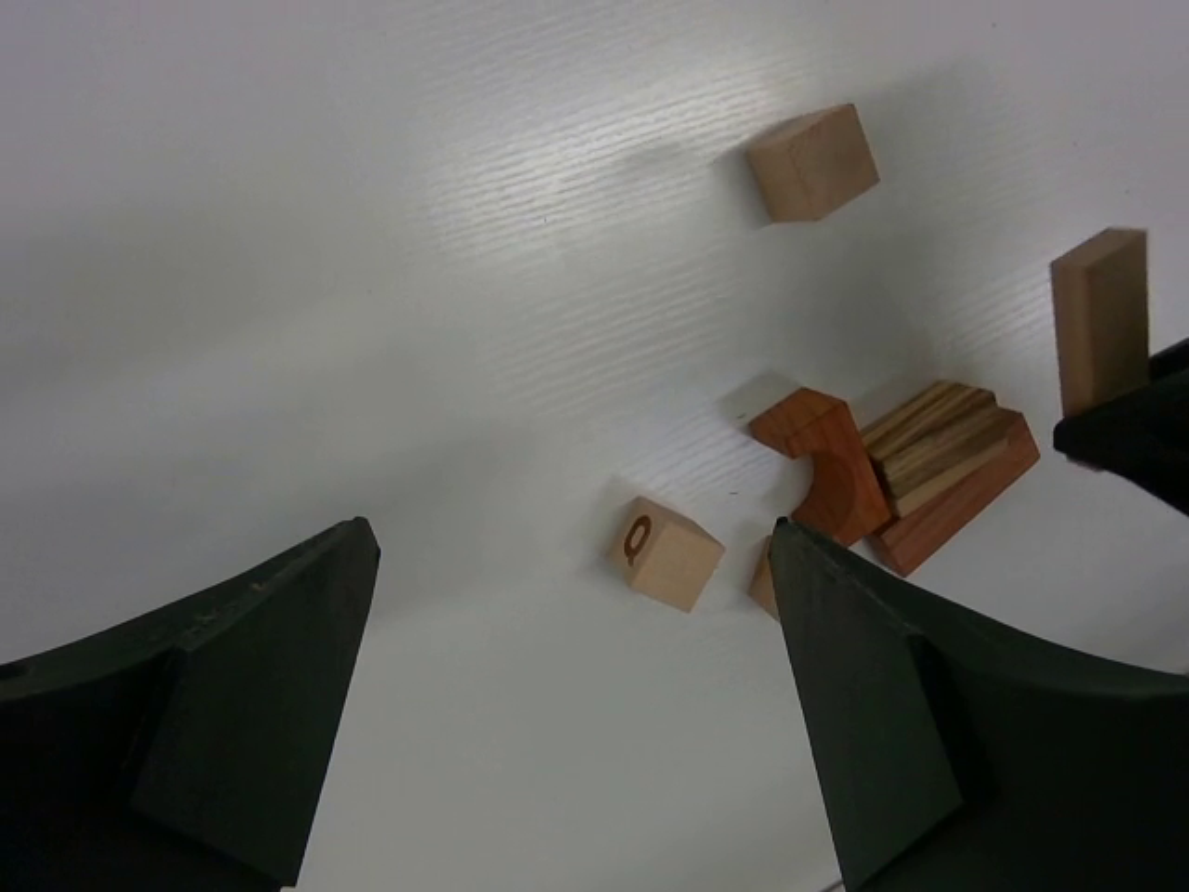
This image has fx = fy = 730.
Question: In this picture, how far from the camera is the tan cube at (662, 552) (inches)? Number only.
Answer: 10.7

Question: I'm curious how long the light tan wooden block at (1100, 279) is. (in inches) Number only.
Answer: 2.4

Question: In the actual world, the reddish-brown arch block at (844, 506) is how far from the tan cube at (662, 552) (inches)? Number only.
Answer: 3.3

